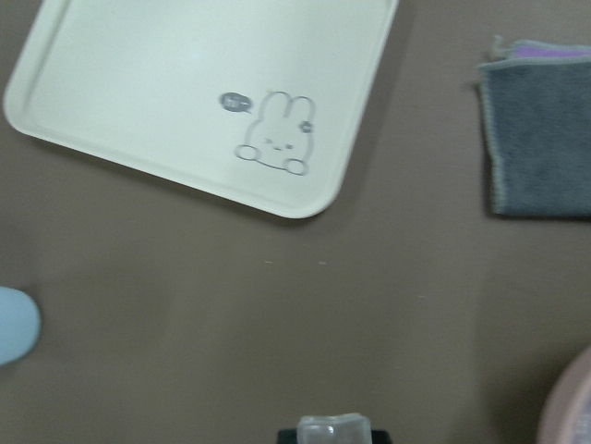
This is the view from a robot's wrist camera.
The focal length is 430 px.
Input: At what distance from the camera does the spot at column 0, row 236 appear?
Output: 0.367 m
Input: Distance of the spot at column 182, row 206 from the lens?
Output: 0.346 m
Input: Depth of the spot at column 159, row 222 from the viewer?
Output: 0.347 m
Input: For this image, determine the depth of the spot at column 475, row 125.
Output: 0.321 m
